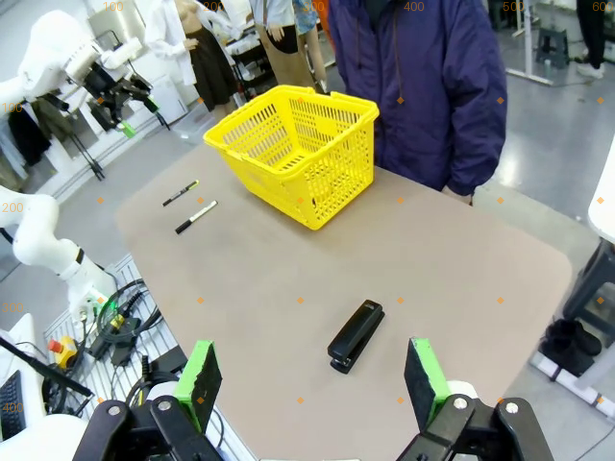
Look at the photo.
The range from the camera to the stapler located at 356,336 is 50 cm.
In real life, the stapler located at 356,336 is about 12 cm long.
